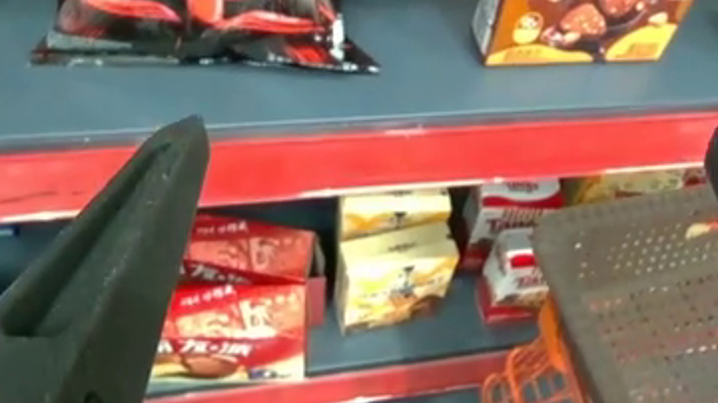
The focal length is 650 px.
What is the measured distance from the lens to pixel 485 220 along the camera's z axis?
28.66 inches

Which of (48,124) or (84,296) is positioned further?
(48,124)

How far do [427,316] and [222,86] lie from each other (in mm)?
453

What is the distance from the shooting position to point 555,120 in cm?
41.3

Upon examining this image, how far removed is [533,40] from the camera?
0.413 metres

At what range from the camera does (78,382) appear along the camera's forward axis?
0.076m

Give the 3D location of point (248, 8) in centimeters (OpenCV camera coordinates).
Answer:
(-6.1, -10.8, 36.5)

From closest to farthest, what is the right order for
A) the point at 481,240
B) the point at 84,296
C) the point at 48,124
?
the point at 84,296, the point at 48,124, the point at 481,240

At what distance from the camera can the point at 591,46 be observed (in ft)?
1.404

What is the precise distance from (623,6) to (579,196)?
1.165 feet

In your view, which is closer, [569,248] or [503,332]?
[569,248]

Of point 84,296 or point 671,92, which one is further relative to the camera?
point 671,92

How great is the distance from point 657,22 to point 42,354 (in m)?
0.434

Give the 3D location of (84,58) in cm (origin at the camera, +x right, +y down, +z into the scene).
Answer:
(-16.3, -8.6, 40.0)

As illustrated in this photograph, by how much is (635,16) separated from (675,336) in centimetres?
25.4

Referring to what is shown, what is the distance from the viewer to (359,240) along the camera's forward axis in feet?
2.186

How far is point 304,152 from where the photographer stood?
0.388 m

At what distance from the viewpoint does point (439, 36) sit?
0.441 m

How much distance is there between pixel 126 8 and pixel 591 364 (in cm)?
33.9

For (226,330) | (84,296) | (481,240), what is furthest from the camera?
(481,240)

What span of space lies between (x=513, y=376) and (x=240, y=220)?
318 millimetres

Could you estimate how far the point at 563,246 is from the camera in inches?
17.30

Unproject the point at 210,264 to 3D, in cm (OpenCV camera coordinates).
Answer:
(-14.5, 6.2, 67.1)
